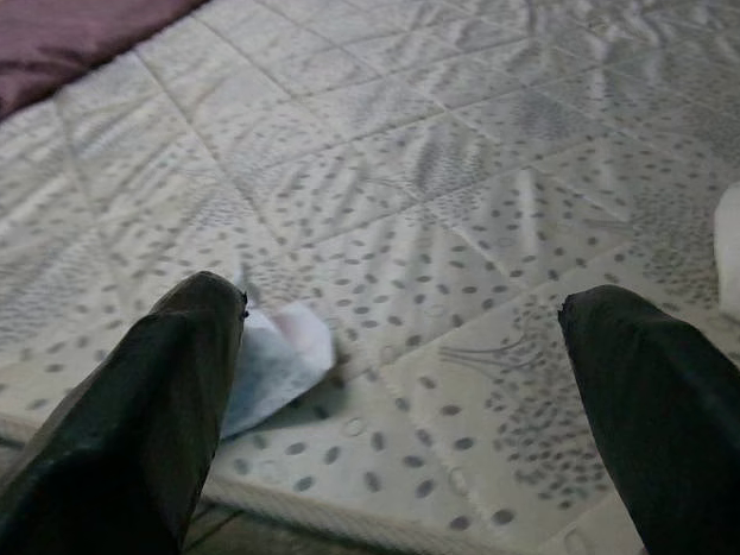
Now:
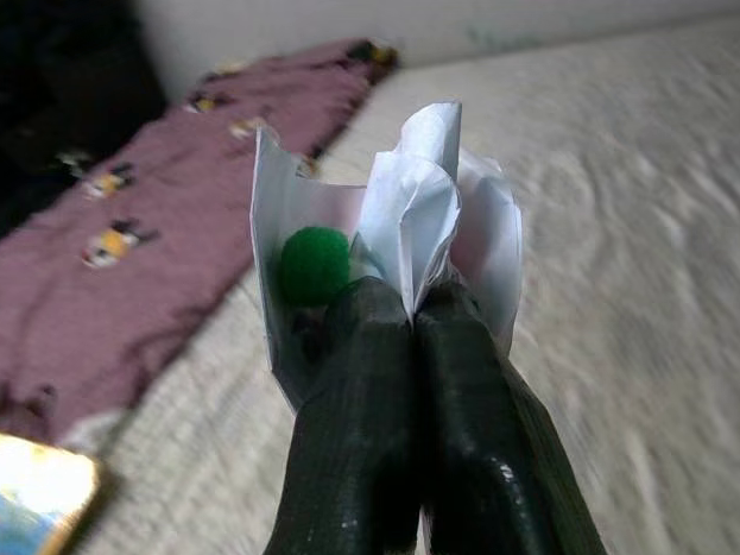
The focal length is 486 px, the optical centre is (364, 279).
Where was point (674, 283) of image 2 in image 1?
[588, 81]
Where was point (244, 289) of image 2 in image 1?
[136, 52]
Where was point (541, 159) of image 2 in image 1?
out of view
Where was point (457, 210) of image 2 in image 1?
moved
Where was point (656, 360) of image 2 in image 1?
[557, 129]
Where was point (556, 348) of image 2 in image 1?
[464, 115]
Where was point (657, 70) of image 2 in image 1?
out of view
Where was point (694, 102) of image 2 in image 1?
out of view
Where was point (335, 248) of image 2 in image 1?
moved
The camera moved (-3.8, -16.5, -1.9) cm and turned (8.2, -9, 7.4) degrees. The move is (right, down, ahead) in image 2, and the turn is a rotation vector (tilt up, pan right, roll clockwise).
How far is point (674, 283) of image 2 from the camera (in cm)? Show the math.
Same point in image 1: (588, 81)
Lens distortion: small
With the camera's turn undone = (588, 81) rotated by (-8.2, 9, -7.4) degrees = (648, 113)
Disparity in y = 113 - 283 = -170 px
Pixels from centre = 113 - 279 = -166 px
Depth = (focal length * move down - pixels from centre * move ahead) / disparity = (486 * (-16.5) - (-166) * (-1.9)) / (-170) = (-8019 - 315.4) / (-170) = -8334.4 / (-170) = 49.0 cm
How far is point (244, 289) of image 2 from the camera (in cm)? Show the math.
Same point in image 1: (136, 52)
Lens distortion: small
With the camera's turn undone = (136, 52) rotated by (-8.2, 9, -7.4) degrees = (212, 165)
Disparity in y = 165 - 289 = -124 px
Pixels from centre = 165 - 279 = -114 px
Depth = (focal length * move down - pixels from centre * move ahead) / disparity = (486 * (-16.5) - (-114) * (-1.9)) / (-124) = (-8019 - 216.6) / (-124) = -8235.6 / (-124) = 66.4 cm
